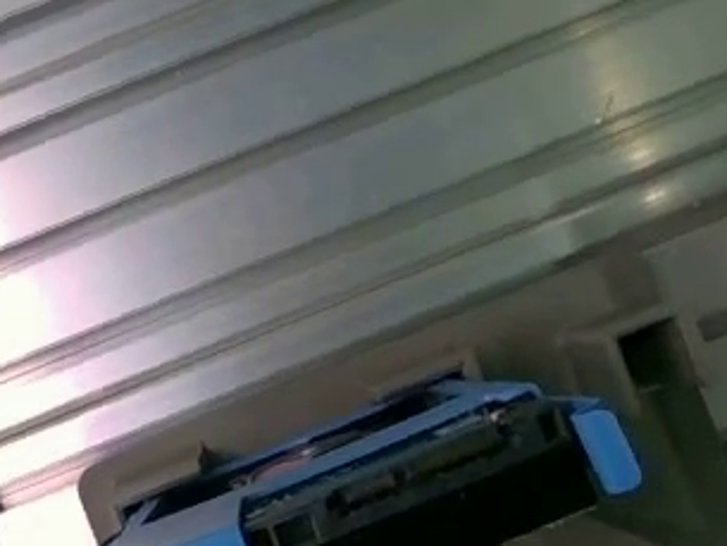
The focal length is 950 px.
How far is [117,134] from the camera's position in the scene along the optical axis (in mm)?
338

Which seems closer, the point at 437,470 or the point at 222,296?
the point at 437,470

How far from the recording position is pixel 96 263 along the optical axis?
334 mm

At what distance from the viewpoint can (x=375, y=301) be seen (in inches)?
13.61

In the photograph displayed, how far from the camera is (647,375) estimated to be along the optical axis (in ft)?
1.103

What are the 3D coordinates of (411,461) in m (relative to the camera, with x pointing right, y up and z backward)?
(0.009, -0.038, -0.190)

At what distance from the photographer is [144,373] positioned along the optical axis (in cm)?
33.4

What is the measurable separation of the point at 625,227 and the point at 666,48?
2.66 inches

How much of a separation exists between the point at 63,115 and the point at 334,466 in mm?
188

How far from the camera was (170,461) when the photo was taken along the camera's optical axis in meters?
0.316

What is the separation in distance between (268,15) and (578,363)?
0.166 m

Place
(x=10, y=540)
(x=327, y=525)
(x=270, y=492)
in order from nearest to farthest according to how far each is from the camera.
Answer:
(x=327, y=525)
(x=270, y=492)
(x=10, y=540)

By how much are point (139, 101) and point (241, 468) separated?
5.49 inches

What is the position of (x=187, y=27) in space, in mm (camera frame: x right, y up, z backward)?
(-65, 90, -345)

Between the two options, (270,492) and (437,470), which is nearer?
(437,470)

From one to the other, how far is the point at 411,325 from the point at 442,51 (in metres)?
0.101

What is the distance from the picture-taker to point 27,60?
1.105 feet

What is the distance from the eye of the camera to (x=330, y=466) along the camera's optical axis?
222 millimetres

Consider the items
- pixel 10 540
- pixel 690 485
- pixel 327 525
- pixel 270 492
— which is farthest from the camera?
pixel 690 485

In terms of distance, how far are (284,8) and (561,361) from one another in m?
0.162

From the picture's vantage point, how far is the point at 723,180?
365 mm

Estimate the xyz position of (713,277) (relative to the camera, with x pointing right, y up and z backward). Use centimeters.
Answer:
(12.6, -0.2, -36.1)

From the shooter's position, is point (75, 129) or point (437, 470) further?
point (75, 129)
